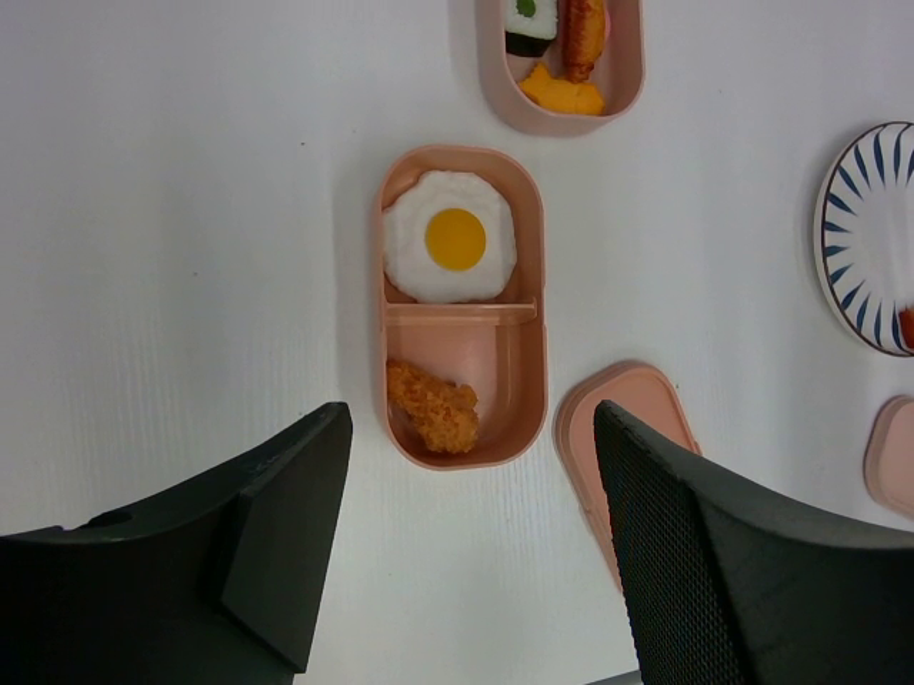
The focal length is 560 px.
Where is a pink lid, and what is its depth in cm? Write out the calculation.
Position in the image: (890, 453)
Endpoints: (889, 401), (889, 507)
Apparent size = 507 - 401 = 106 px
True size ~ 9.4 cm
Distance from the camera = focal length * true size / apparent size = 560 * 9.4 / 106 = 49.7 cm
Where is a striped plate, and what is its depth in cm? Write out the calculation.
Position in the image: (864, 214)
Endpoints: (864, 134), (864, 340)
Apparent size = 340 - 134 = 206 px
True size ~ 17.5 cm
Distance from the camera = focal length * true size / apparent size = 560 * 17.5 / 206 = 47.6 cm
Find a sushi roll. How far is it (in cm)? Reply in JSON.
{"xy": [531, 20], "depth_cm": 35.3}
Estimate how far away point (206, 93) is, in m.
0.319
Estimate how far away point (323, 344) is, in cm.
34.2
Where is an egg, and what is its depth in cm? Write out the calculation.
Position in the image: (449, 227)
Endpoints: (450, 171), (450, 301)
Apparent size = 301 - 171 = 130 px
True size ~ 8.2 cm
Distance from the camera = focal length * true size / apparent size = 560 * 8.2 / 130 = 35.3 cm
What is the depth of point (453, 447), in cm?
33.4
